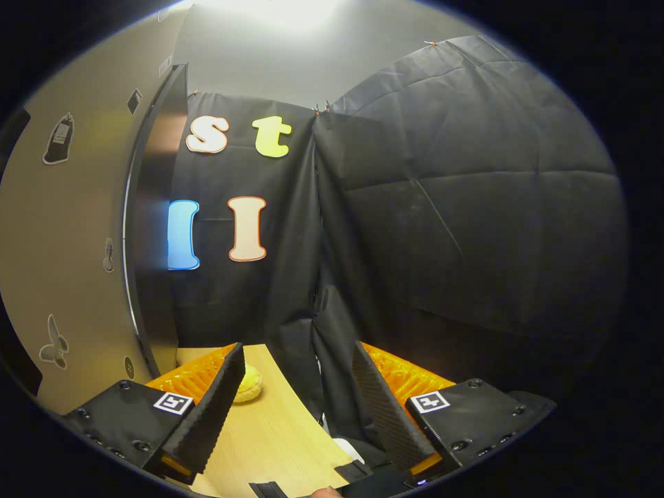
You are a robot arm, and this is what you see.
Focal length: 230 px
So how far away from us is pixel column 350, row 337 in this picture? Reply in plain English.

80.6 centimeters, roughly.

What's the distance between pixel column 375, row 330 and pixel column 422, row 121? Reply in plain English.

Close to 72.2 centimeters.

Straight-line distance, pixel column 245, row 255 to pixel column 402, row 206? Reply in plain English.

They're about 61.2 centimeters apart.

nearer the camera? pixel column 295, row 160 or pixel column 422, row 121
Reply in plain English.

Pixel column 422, row 121.

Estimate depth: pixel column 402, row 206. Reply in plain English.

55.1 centimeters from the camera.

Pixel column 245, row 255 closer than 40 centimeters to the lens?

Nope.

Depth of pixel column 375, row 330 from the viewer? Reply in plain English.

I'd say 68.9 centimeters.

